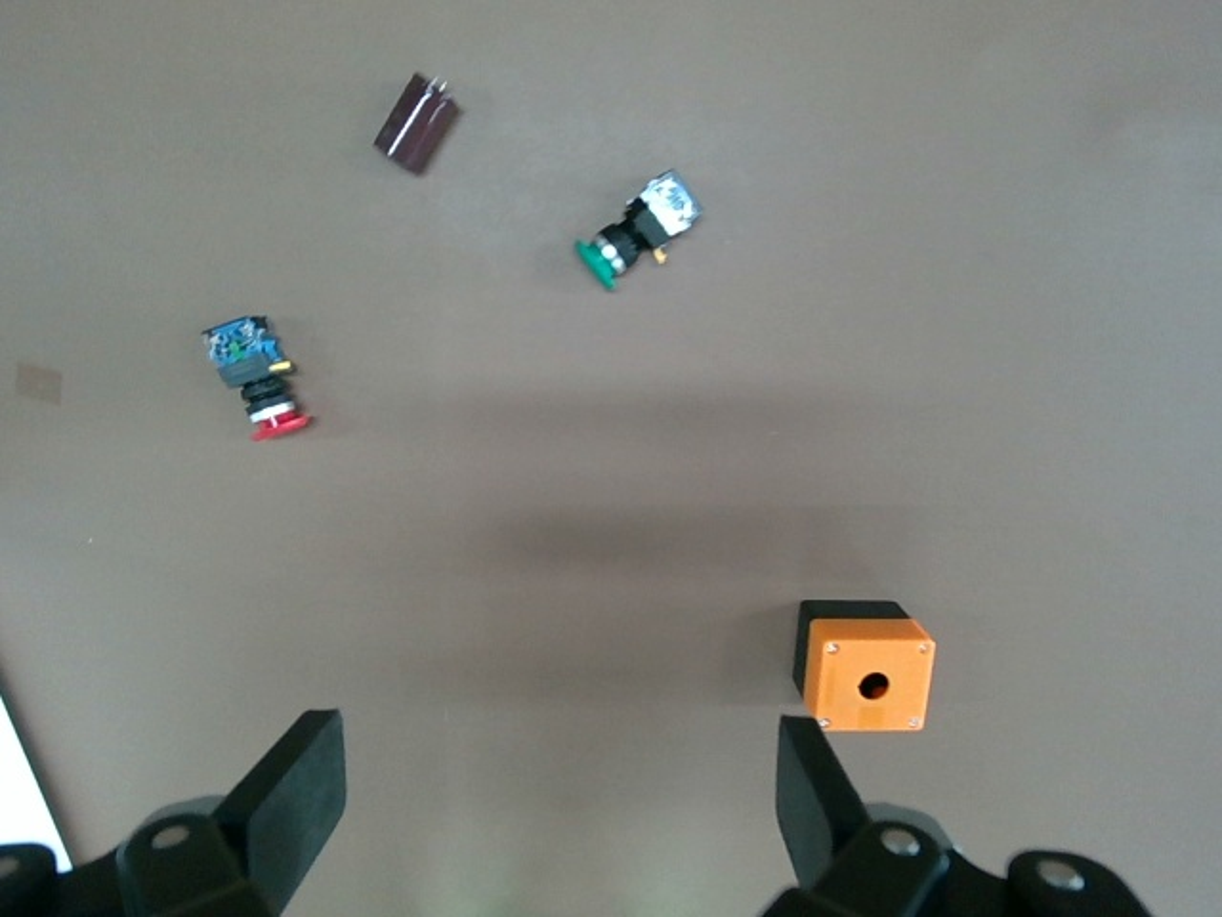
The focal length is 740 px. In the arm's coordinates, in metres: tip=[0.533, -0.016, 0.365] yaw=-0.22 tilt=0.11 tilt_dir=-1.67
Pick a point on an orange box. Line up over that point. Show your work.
Orange box: at (867, 667)
Going straight down, the gripper lands at: (587, 431)
Gap right in the picture ≈ 0.189 m
Gap up in the picture ≈ -0.157 m
Picture right, in the arm's axes = (cos(yaw), sin(yaw)) = (cos(-0.22), sin(-0.22)) = (0.976, -0.218)
Picture up, in the arm's axes = (-sin(yaw), cos(yaw)) = (0.218, 0.976)
Move = gap right * picture right + gap up * picture up = 0.189 * (0.976, -0.218) + (-0.157) * (0.218, 0.976) = (0.150, -0.194) m
Target = tip + move = (0.533, -0.016) + (0.150, -0.194) = (0.683, -0.210) m
Length of the move = sqrt(0.150^2 + (-0.194)^2) = 0.245 m
Lined up before the move (within 0.02 m)? 0.245 >= 0.02, so no
